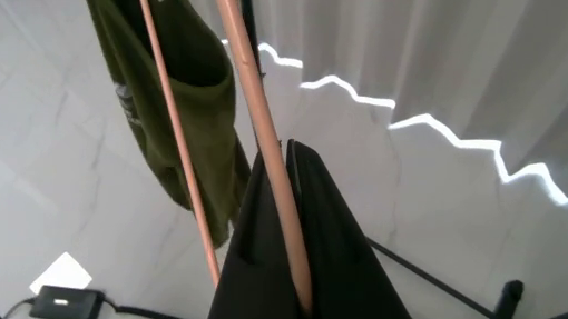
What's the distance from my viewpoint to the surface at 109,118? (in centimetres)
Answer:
157.9 centimetres.
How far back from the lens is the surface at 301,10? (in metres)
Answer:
1.358 metres.
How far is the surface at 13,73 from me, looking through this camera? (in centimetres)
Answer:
176.2 centimetres.
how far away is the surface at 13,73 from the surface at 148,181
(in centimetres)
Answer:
110.9 centimetres.
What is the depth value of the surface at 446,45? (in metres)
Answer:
1.172 metres.
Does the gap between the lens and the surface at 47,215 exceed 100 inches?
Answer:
No.
